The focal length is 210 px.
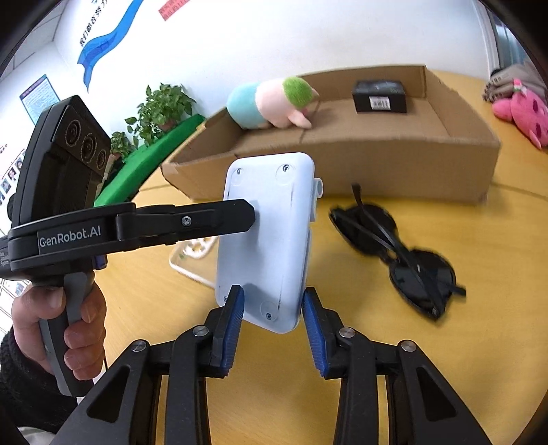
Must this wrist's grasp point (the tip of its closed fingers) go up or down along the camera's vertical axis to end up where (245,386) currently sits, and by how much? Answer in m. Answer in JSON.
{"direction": "down", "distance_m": 0.085}

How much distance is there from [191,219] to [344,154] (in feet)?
0.448

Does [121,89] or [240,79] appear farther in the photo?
[121,89]

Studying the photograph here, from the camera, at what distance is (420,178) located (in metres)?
0.152

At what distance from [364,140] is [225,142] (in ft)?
1.091

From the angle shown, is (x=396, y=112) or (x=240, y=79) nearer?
(x=396, y=112)

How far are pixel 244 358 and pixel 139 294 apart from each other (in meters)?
0.203

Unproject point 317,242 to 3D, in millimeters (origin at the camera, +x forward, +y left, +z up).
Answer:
(199, -44, -6)

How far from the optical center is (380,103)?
0.920 feet

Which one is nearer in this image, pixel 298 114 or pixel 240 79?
pixel 298 114

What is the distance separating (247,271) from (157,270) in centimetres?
21.9

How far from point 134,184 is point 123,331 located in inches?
35.67

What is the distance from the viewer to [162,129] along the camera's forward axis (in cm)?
107.9

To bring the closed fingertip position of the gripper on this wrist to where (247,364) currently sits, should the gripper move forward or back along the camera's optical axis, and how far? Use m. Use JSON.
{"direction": "forward", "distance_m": 0.021}

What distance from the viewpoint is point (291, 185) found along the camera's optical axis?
0.104 metres

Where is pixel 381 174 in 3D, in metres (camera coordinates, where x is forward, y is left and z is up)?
(0.169, -0.101, 0.057)

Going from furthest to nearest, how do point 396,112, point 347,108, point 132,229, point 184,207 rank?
point 347,108 > point 396,112 > point 184,207 > point 132,229

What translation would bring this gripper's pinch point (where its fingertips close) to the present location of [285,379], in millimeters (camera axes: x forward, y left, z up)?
(3, -9, -72)

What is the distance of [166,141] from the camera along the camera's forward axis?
1003 millimetres

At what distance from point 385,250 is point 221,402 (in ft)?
0.619

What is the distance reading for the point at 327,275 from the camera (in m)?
0.174

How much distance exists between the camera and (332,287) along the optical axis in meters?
0.166

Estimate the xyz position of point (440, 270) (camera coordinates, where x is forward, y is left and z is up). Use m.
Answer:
(0.119, -0.127, -0.026)

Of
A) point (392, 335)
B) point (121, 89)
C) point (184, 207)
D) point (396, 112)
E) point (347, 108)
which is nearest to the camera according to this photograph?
point (184, 207)

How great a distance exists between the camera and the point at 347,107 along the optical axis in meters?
0.352

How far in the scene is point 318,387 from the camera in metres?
0.119

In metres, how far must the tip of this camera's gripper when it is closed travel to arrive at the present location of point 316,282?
0.058
